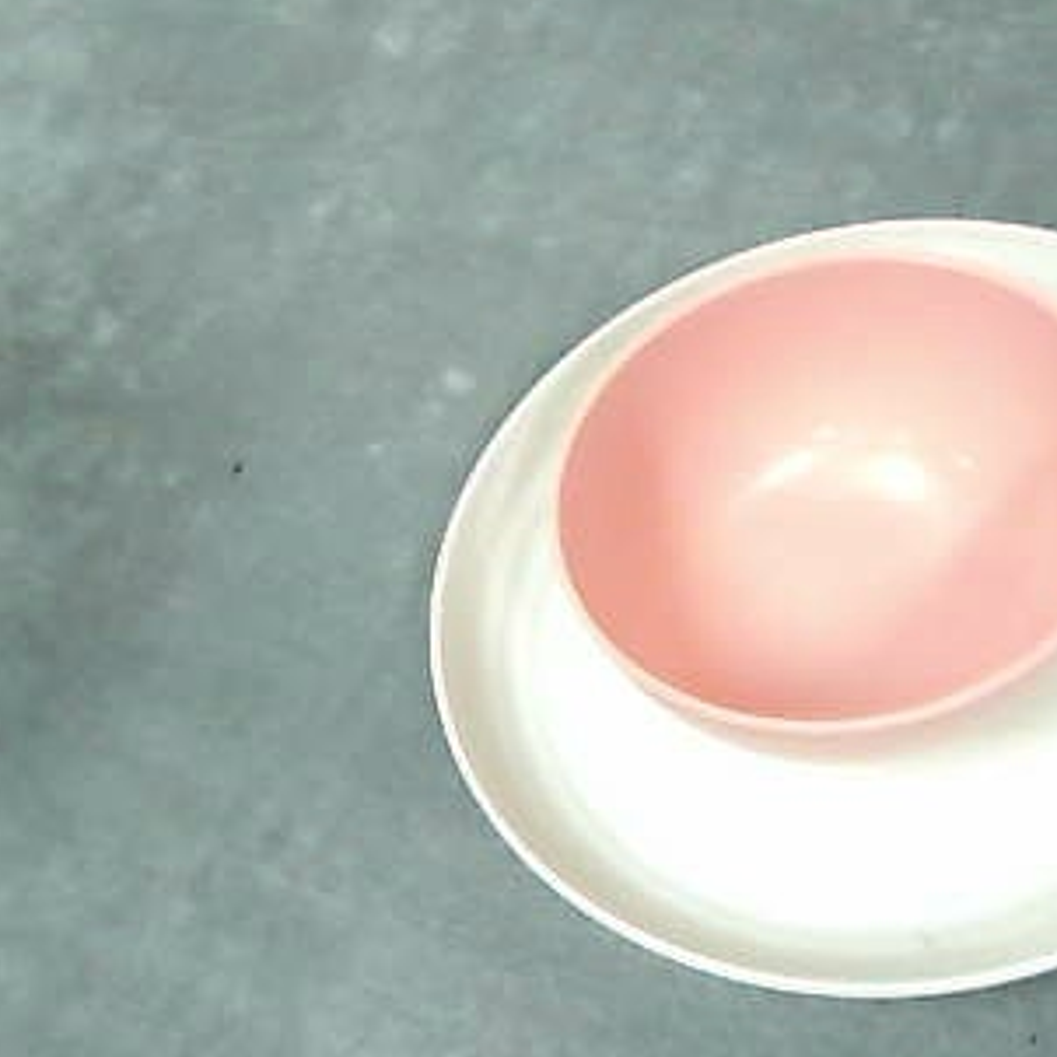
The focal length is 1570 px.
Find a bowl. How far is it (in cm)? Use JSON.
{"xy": [848, 488], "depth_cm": 39.3}
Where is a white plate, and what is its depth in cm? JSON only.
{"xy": [981, 848], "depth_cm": 34.1}
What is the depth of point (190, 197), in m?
0.514
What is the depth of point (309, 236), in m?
0.490
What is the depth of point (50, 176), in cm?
54.0
